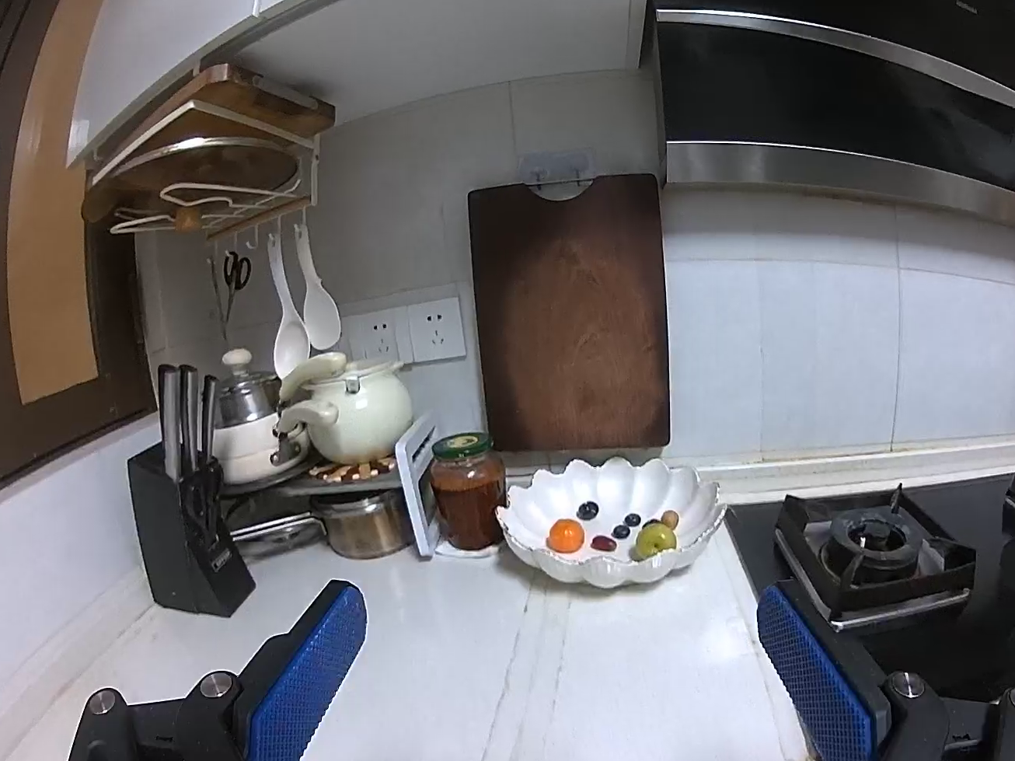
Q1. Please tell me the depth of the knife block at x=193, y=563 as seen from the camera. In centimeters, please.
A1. 46.4 cm.

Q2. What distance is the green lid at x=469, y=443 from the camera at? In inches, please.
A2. 24.4 in.

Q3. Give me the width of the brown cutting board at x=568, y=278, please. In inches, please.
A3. 10.5 in.

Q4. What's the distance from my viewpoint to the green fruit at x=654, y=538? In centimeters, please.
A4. 54.1 cm.

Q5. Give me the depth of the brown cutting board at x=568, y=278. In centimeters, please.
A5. 63.3 cm.

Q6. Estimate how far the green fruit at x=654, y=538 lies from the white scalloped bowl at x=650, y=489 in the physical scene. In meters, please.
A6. 0.165 m.

